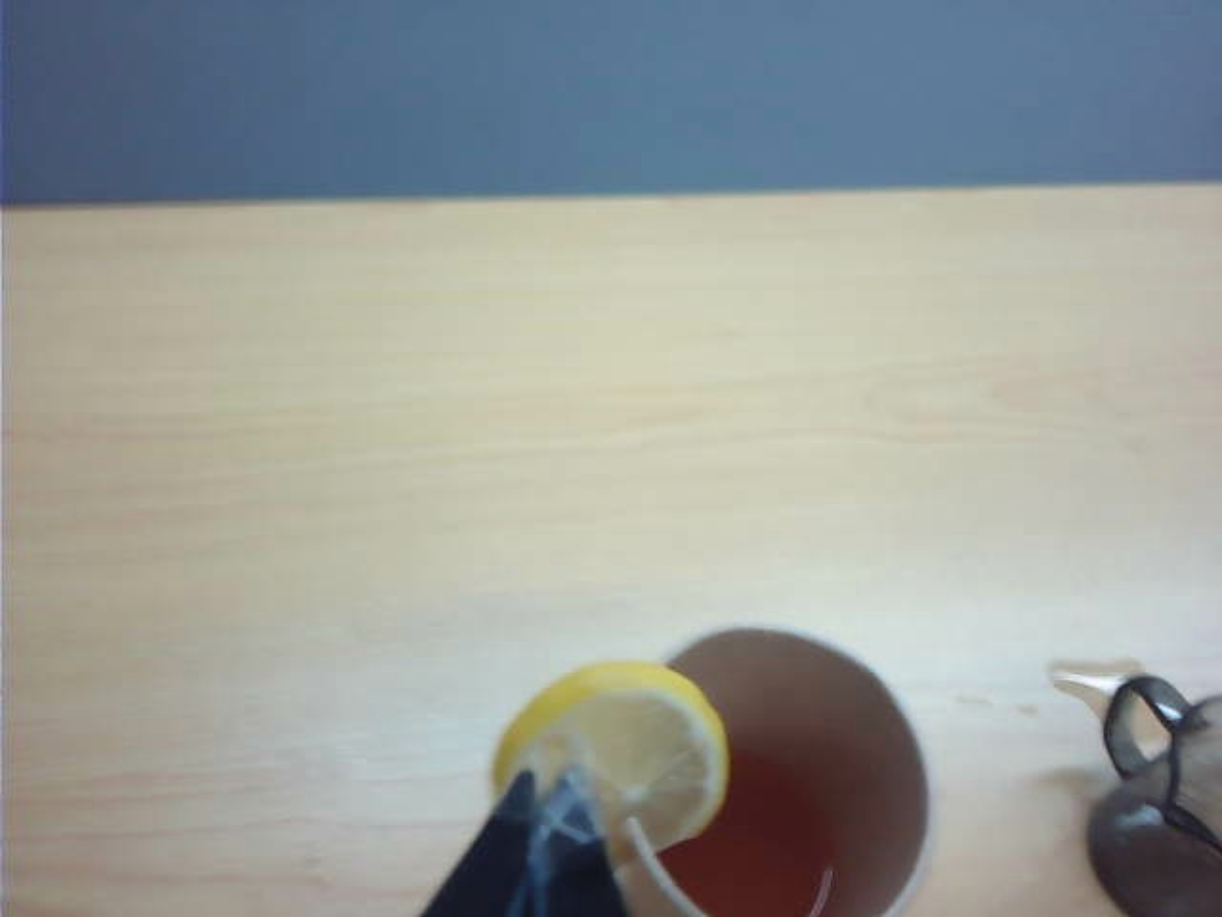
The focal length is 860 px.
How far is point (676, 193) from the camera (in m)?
0.538
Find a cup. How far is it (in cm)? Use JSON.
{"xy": [821, 830], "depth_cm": 24.3}
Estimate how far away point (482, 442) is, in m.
0.385
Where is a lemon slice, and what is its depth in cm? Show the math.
Location: (631, 725)
Opposite edges: (532, 700), (717, 807)
Size in the image = √((717 - 532)² + (807 - 700)²) = 214 px
Actual size ≈ 4.7 cm
Depth = focal length · actual size / size in the image = 860 · 4.7 / 214 = 18.9 cm
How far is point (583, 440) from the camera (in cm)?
39.0
